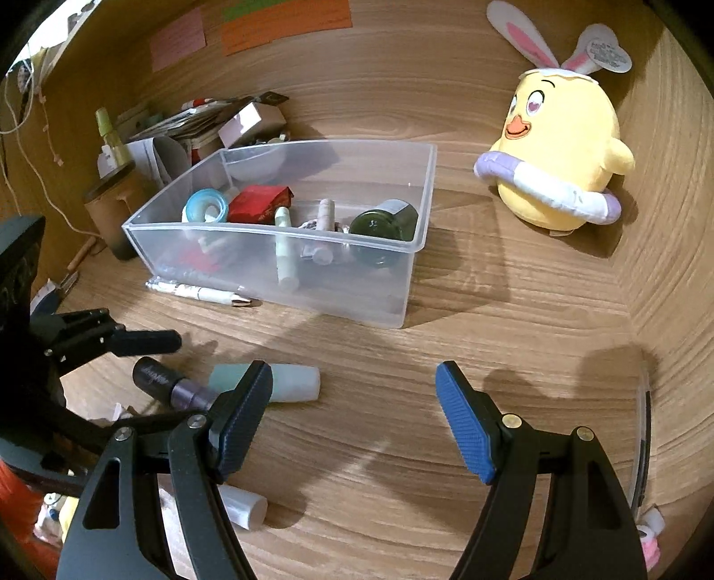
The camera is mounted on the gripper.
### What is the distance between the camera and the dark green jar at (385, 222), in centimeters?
17.6 cm

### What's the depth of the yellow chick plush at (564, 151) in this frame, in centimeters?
15.2 cm

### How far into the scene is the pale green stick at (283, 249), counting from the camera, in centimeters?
15.2 cm

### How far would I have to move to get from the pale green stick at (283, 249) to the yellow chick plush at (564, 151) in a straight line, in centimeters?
23.4 cm

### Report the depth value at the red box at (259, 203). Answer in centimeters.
26.1 cm

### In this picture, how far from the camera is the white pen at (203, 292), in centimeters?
20.9 cm

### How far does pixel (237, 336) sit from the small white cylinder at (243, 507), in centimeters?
12.3 cm

